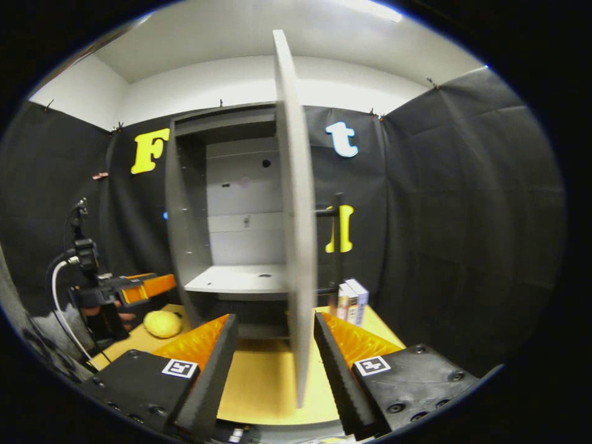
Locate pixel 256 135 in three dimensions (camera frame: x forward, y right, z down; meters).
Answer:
(0.657, -0.139, -0.363)

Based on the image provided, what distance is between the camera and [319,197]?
0.984 metres

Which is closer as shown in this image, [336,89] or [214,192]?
[214,192]

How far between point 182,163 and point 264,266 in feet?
1.642

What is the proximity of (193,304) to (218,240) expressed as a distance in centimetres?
30.5

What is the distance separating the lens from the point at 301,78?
3.288 feet

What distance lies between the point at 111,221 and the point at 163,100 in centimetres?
90.4

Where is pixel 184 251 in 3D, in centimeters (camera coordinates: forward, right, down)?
(51.7, -33.1, 9.9)

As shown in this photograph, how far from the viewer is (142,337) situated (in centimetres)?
48.6

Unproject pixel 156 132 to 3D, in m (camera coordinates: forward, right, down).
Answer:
(0.778, -0.747, -0.571)

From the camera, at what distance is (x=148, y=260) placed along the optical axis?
0.808m

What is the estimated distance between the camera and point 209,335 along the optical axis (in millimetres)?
98

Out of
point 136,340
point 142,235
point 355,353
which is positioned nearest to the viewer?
point 355,353

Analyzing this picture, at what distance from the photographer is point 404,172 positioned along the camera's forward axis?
91.0 centimetres

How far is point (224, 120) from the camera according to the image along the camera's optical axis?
0.467 meters

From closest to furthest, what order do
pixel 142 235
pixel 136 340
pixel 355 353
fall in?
pixel 355 353 → pixel 136 340 → pixel 142 235

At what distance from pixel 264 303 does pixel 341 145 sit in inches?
37.98

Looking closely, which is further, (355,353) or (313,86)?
(313,86)

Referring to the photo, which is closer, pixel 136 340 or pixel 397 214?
pixel 136 340

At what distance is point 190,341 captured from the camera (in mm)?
85

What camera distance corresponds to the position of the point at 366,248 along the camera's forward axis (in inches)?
40.51

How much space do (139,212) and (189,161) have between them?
0.542 meters

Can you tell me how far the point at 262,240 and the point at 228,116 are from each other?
0.511 m
